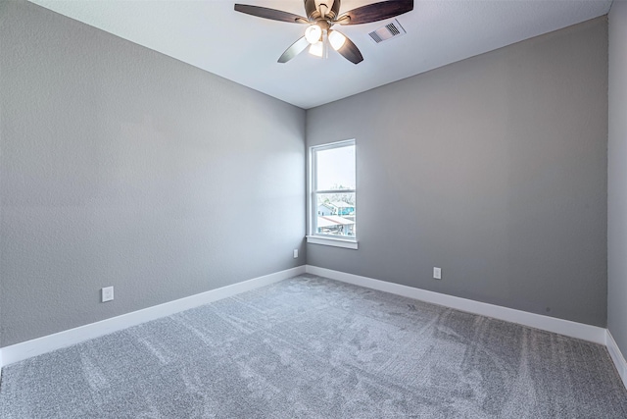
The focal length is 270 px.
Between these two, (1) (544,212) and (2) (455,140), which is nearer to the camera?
(1) (544,212)

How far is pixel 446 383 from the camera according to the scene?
1752 millimetres

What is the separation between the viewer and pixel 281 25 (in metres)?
2.31

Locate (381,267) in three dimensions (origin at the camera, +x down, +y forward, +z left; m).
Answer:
(0.75, 3.54, -0.89)

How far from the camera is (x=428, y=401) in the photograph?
1.59 m

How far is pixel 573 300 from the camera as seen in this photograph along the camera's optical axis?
2.33 meters

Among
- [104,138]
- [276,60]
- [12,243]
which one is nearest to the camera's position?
[12,243]

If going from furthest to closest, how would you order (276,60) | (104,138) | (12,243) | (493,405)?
(276,60) → (104,138) → (12,243) → (493,405)

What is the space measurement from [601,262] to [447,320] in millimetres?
1309

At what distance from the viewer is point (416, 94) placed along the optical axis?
3213mm

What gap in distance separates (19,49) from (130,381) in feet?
8.33

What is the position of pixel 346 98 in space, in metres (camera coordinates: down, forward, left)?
(-1.59, 3.88, -0.47)

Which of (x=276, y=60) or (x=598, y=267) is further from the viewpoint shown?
(x=276, y=60)

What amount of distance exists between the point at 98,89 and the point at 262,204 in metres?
2.07

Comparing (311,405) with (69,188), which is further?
(69,188)

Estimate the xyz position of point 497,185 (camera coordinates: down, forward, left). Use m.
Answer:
(-0.23, 2.70, -1.83)

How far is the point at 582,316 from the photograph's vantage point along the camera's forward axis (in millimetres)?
2295

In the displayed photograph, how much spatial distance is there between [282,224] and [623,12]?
3.71 metres

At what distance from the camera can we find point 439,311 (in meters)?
2.87

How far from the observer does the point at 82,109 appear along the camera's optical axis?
2312 millimetres

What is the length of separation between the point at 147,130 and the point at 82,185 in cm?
76

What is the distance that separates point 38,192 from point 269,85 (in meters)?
2.58

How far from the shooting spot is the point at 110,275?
246cm
